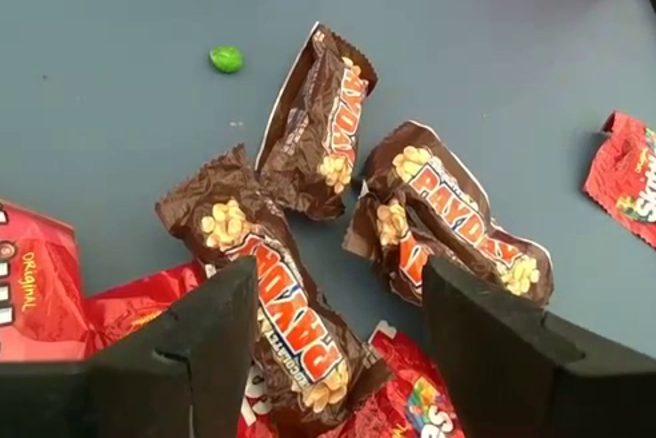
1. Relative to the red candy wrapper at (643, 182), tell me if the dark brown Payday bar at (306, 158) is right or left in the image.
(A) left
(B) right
(A) left
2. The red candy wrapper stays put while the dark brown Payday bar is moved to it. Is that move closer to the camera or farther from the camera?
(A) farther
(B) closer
(A) farther
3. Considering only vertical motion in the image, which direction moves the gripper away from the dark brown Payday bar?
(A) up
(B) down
(B) down
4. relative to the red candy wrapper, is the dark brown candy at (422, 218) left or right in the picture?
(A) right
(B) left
(B) left
